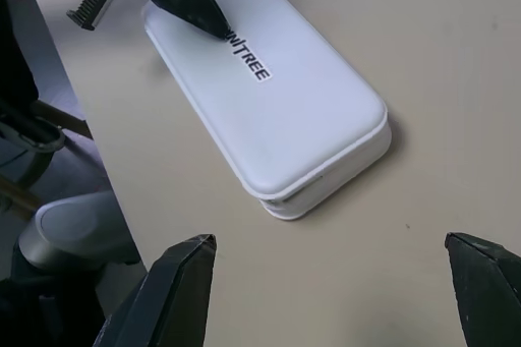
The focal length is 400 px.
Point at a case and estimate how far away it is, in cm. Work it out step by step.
Location: (298, 114)
Opposite edges: (204, 124), (322, 36)
Size in pixels = sqrt((322 - 204)**2 + (124 - 36)**2) = 147 px
True size ~ 8.8 cm
Distance = focal length * true size / size in pixels = 400 * 8.8 / 147 = 23.9 cm
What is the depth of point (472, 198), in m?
0.204
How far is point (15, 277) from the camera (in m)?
0.406
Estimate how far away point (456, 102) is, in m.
0.224
